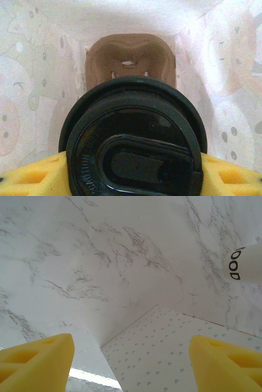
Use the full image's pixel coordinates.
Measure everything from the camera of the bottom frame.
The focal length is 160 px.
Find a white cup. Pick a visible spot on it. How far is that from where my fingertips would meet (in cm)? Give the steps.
Where the fingertips would meet: at (132, 343), depth ~ 9.5 cm
White cup: at (245, 263), depth ~ 26.8 cm
Forward = object depth - fingertip depth = 26.8 - 9.5 = 17.3 cm
Right of the fingertips ~ 19.5 cm
Down from the fingertips ~ -8.1 cm
Distance = sqrt(forward**2 + right**2 + down**2) = sqrt(17.3**2 + 19.5**2 + (-8.1)**2) = 27.3 cm
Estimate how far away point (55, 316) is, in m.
0.199
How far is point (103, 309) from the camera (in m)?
0.224
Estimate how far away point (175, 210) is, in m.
0.255
